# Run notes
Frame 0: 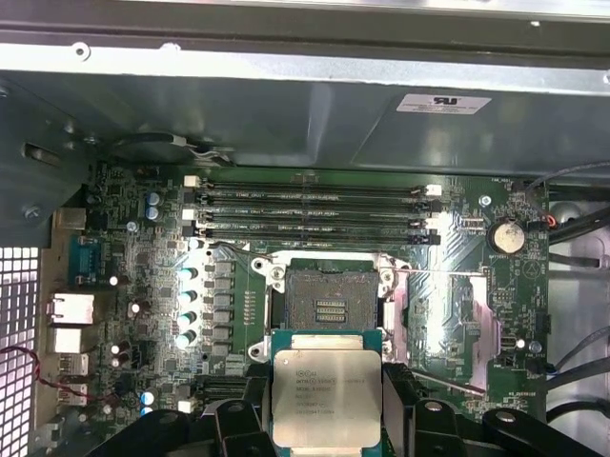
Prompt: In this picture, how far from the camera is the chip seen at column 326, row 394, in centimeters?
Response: roughly 14 cm

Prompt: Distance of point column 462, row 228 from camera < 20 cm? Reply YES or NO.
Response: NO

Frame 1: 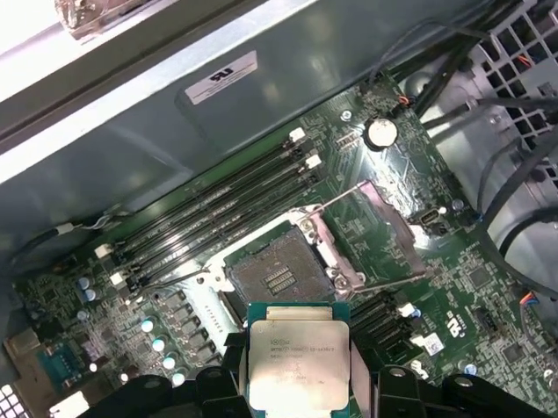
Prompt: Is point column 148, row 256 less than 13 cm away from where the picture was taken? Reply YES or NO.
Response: NO

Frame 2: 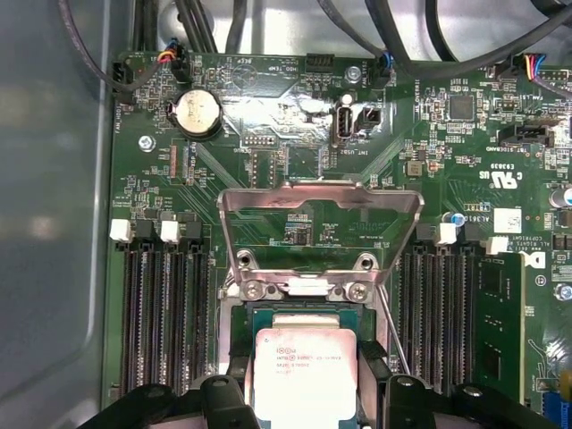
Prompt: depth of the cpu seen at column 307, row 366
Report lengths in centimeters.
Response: roughly 14 cm

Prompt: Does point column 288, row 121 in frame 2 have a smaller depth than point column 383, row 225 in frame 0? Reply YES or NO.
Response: YES

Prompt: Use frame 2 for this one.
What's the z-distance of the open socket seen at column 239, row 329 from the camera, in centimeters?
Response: roughly 16 cm

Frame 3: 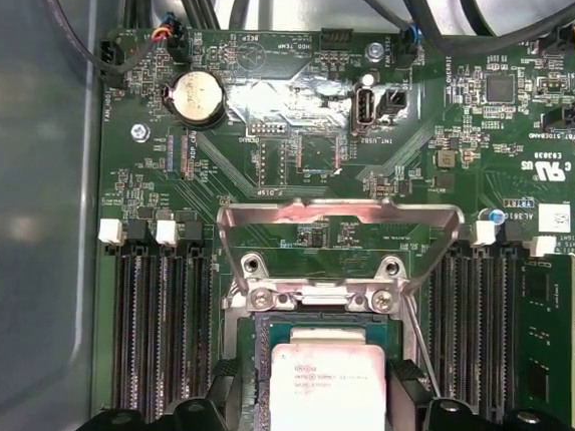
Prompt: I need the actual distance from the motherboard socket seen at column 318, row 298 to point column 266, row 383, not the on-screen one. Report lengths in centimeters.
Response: roughly 4 cm

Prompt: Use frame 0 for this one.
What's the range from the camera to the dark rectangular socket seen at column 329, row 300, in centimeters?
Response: roughly 24 cm

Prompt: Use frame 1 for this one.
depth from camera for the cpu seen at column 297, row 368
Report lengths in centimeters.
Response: roughly 14 cm

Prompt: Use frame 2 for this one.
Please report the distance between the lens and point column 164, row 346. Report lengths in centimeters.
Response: roughly 16 cm

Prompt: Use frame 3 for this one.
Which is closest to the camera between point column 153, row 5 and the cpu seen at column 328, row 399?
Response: the cpu seen at column 328, row 399

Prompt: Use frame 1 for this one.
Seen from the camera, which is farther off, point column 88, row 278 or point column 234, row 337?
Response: point column 88, row 278

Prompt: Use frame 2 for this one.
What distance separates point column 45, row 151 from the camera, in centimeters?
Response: roughly 12 cm

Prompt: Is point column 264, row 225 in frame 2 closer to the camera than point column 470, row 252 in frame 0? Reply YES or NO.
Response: YES

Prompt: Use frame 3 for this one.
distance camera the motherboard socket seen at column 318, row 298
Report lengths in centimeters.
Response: roughly 16 cm

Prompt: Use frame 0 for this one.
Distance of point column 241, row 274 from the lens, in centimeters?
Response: roughly 24 cm

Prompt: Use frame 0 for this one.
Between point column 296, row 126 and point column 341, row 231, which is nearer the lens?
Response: point column 296, row 126

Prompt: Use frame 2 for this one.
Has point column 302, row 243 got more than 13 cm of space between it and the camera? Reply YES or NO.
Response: YES

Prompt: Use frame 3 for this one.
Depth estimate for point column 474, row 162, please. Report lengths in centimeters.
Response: roughly 16 cm

